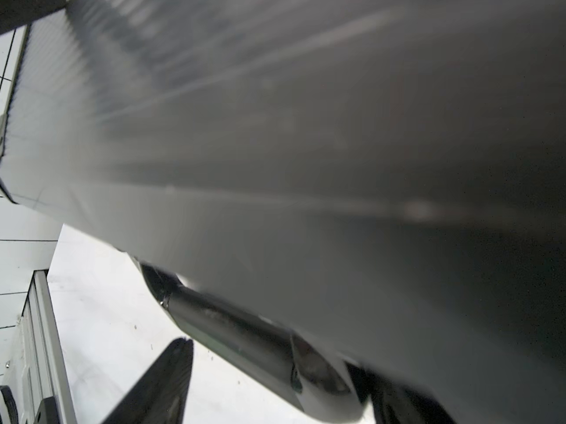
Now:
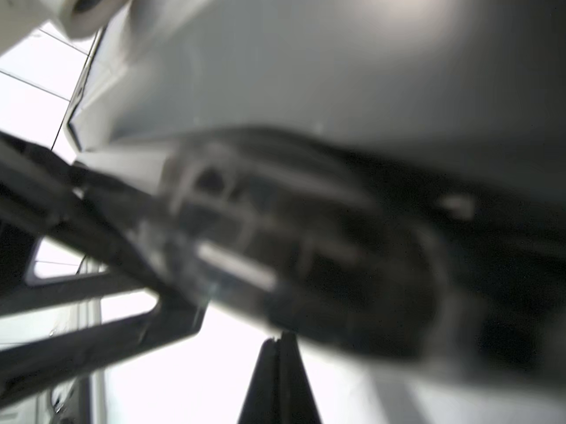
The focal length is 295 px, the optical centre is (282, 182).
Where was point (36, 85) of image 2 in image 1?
out of view
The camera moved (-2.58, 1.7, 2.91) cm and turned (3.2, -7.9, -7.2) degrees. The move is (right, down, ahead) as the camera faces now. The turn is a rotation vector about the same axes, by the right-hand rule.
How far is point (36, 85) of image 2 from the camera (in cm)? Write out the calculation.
In image 1: out of view, so can't triangulate
Estimated depth: about 36.6 cm
